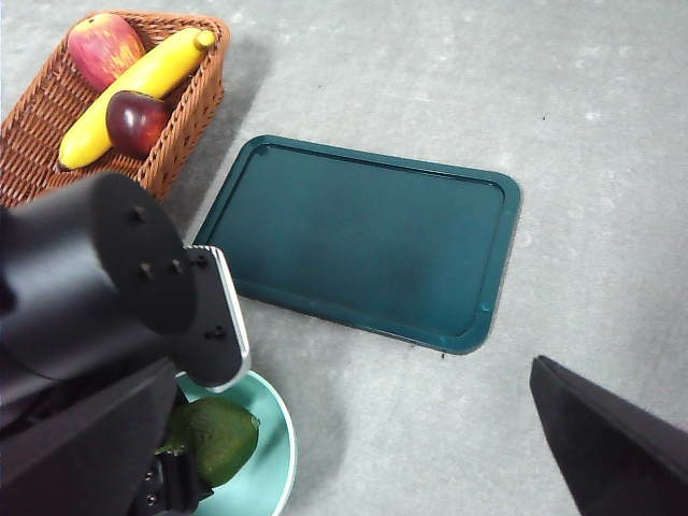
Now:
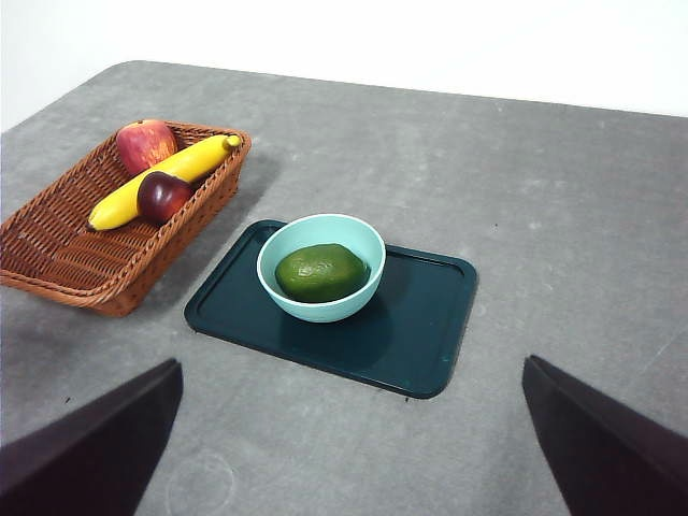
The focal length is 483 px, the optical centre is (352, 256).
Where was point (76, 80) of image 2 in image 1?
out of view
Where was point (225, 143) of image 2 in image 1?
[196, 42]
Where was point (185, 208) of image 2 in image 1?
[163, 138]
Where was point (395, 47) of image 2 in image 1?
out of view
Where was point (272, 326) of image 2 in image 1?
[287, 274]
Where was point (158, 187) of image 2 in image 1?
[127, 113]
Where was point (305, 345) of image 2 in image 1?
[325, 296]
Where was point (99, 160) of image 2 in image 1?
[55, 75]
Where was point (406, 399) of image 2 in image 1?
[442, 355]
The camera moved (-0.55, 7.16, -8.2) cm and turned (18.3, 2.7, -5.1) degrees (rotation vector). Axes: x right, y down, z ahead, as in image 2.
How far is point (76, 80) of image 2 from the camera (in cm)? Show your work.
Match in image 1: out of view, so can't triangulate
Depth ≈ 105.9 cm
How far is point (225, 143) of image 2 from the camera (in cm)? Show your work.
Match in image 1: (196, 42)
Lens distortion: small
Corrected for the turn = (196, 42) rotated by (-18.3, -2.7, 5.1) degrees = (197, 194)
Parallax in y = 194 - 143 = 51 px
Pixels from centre = 194 - 256 = -62 px
Depth = (focal length * move down - pixels from centre * move ahead) / parallax = (483 * 7.16 - (-62) * (-8.2)) / 51 = (3458.28 - 508.4) / 51 = 2949.88 / 51 = 57.8 cm
